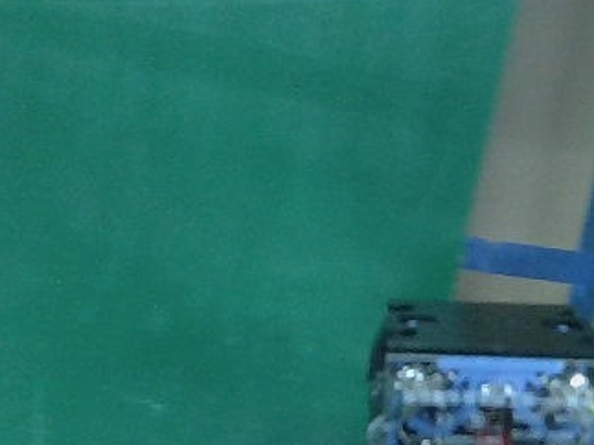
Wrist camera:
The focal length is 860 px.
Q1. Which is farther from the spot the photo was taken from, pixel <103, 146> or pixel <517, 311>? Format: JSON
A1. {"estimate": "pixel <103, 146>"}

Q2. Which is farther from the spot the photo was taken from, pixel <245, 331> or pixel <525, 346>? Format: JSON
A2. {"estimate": "pixel <245, 331>"}

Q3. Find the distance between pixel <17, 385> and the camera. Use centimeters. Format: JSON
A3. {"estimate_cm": 19.1}

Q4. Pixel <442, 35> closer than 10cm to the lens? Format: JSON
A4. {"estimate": false}

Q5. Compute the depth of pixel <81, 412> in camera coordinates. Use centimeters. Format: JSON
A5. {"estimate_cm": 19.3}

